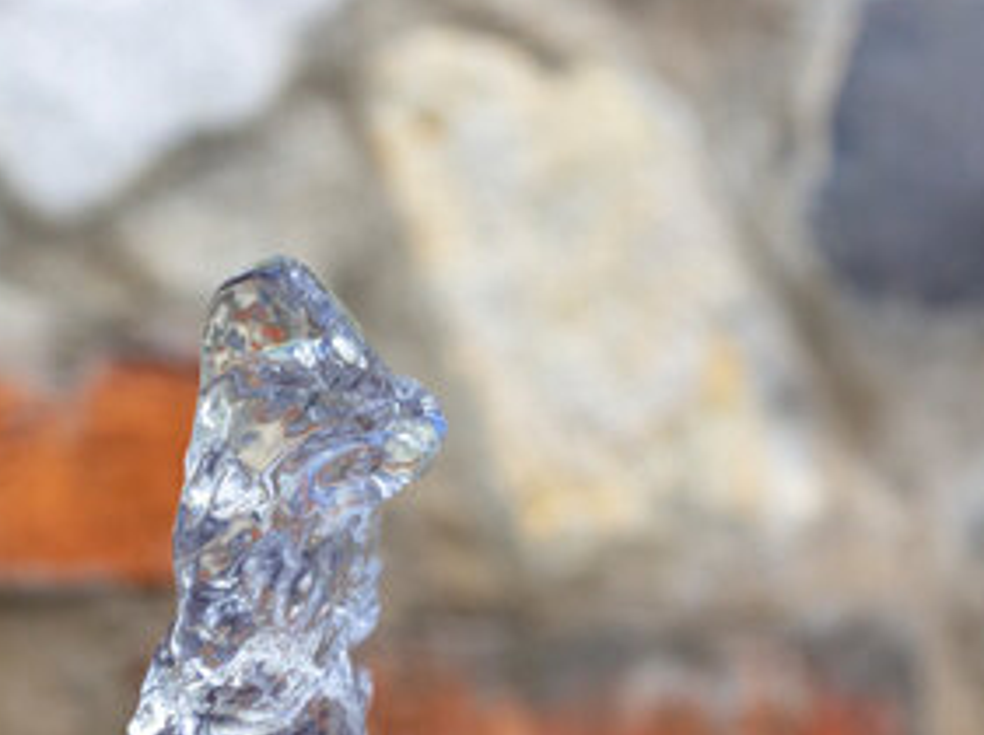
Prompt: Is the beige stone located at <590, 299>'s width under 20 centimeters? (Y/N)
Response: Y

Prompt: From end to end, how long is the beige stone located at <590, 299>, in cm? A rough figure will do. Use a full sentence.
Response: In real life, the beige stone located at <590, 299> is about 20 centimeters long.

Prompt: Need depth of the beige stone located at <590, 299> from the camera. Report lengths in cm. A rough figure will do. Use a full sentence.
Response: The beige stone located at <590, 299> has a depth from the camera of 145 centimeters.

